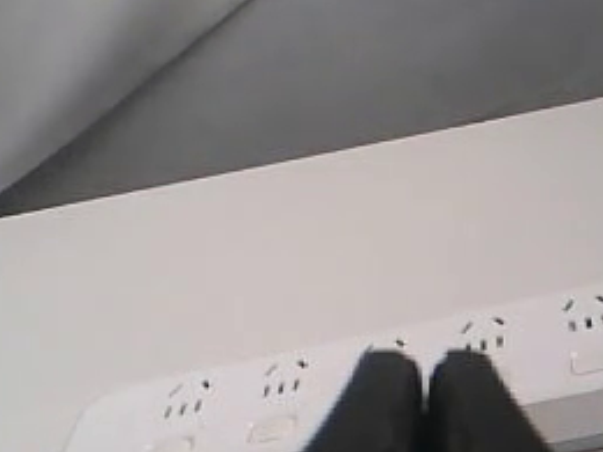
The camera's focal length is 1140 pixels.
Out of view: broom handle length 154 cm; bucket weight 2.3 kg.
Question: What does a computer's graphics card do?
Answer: It processes images and video so they can be shown on a screen.

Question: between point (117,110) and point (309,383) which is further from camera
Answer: Point (117,110)

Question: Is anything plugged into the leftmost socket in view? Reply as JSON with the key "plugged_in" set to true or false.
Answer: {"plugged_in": false}

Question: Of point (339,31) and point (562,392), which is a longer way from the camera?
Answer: Point (339,31)

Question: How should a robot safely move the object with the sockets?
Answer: Grip it by its plastic casing and keep the fingers out of the socket slots.

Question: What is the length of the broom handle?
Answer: The broom handle is 154 cm long.

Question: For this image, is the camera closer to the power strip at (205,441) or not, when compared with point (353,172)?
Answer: Yes

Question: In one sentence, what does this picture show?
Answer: A white power strip with a row of sockets lies on a pale surface, with grey material behind it and two dark gripper fingers at the bottom edge.

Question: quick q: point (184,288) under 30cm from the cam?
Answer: No

